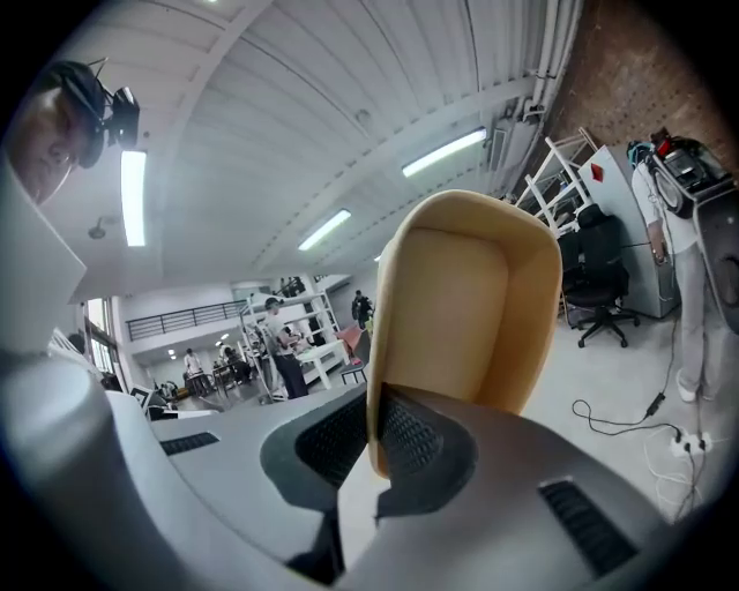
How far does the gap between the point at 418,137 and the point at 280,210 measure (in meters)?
2.030

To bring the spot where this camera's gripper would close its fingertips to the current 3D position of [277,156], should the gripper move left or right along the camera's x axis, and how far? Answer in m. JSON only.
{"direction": "left", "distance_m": 0.947}

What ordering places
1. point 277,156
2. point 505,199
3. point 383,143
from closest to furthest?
point 277,156 → point 383,143 → point 505,199

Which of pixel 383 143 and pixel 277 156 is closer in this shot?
pixel 277 156

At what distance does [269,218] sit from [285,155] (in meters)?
1.091

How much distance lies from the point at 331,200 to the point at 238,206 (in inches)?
48.23

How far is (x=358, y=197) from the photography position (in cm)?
266.0

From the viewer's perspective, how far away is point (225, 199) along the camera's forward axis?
149.4 centimetres

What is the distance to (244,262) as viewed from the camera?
9.806 ft

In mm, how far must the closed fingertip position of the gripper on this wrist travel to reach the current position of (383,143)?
2454

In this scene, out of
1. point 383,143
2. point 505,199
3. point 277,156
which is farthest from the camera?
point 505,199

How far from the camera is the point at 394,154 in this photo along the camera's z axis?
5.642 feet

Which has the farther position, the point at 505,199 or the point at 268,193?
the point at 505,199

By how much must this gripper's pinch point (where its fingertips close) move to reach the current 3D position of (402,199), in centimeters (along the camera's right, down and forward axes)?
(60.4, -197.4, 305.1)

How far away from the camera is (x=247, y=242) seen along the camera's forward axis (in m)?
2.484

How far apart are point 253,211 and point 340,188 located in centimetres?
120.6

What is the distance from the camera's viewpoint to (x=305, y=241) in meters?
2.723

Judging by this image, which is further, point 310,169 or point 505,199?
point 505,199

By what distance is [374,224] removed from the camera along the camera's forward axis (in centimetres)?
381.5

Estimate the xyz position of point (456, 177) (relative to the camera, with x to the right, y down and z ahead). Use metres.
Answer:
(1.672, -2.362, 2.864)

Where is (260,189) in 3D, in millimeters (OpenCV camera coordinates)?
(-1313, -1252, 1658)

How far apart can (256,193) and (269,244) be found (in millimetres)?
1304

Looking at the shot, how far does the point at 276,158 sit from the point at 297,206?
892 millimetres

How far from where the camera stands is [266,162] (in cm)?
135.0

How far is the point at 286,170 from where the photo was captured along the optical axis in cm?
158.5

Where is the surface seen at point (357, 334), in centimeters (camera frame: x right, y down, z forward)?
(-29.3, 75.5, 340.8)
